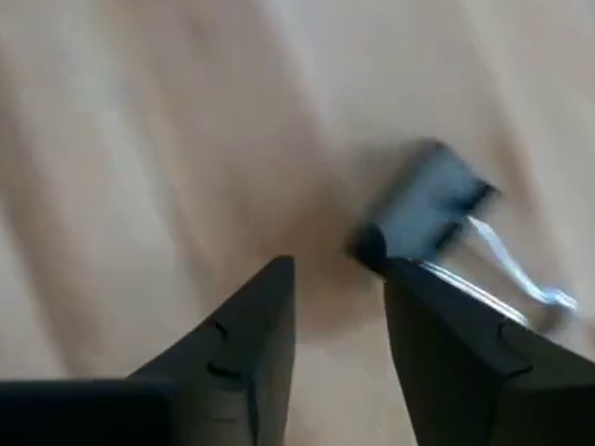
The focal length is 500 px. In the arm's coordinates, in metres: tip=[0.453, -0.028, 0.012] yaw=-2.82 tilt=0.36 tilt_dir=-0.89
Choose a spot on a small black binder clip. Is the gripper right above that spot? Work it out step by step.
Small black binder clip: pixel (425, 203)
Spot straight below the gripper: (348, 262)
Error right in the picture ≈ 0.018 m
Error up in the picture ≈ 0.015 m
Picture right, in the arm's axes = (cos(yaw), sin(yaw)) = (cos(-2.82), sin(-2.82)) = (-0.949, -0.316)
Picture up, in the arm's axes = (-sin(yaw), cos(yaw)) = (0.316, -0.949)
Move = error right × picture right + error up × picture up = 0.018 × (-0.949, -0.316) + 0.015 × (0.316, -0.949) = (-0.012, -0.020) m
New position = tip + move = (0.453, -0.028) + (-0.012, -0.020) = (0.441, -0.048) m
Distance to move = √((-0.012)² + (-0.020)²) = 0.023 m
Lined up (within 0.02 m)? 0.023 ≥ 0.02, so no
